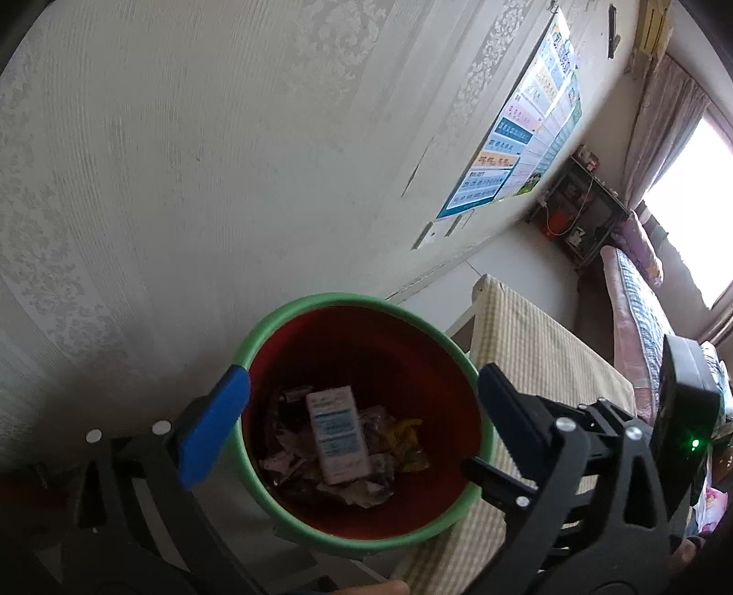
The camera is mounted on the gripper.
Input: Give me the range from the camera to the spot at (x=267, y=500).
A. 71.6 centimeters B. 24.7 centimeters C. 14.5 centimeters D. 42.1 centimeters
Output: C
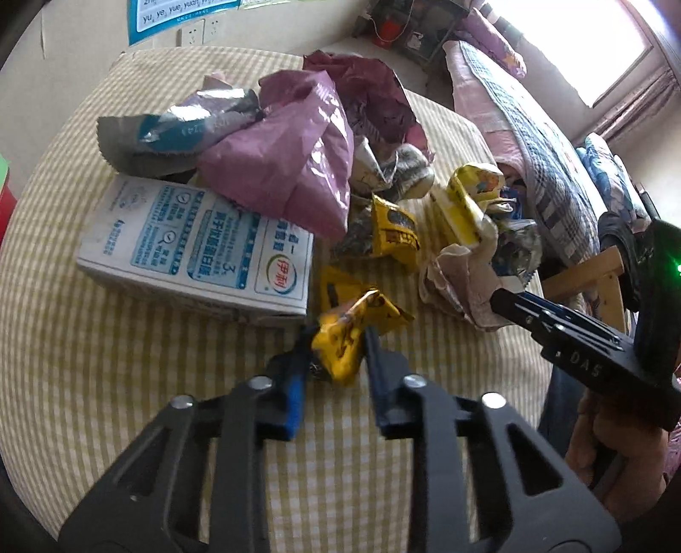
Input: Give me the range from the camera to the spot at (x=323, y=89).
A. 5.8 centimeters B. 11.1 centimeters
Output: B
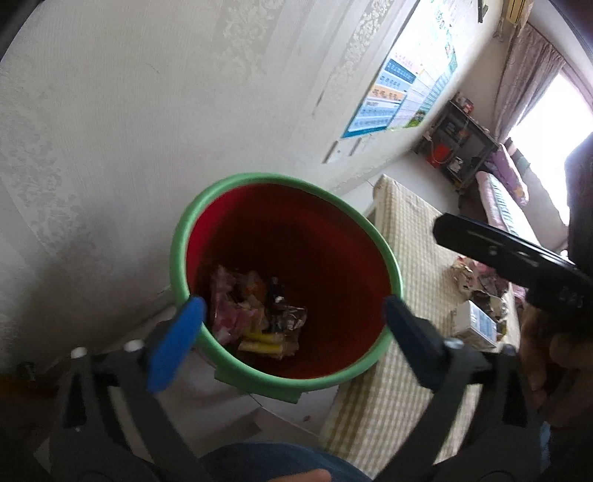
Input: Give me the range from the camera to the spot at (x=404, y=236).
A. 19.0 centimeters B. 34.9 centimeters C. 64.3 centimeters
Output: B
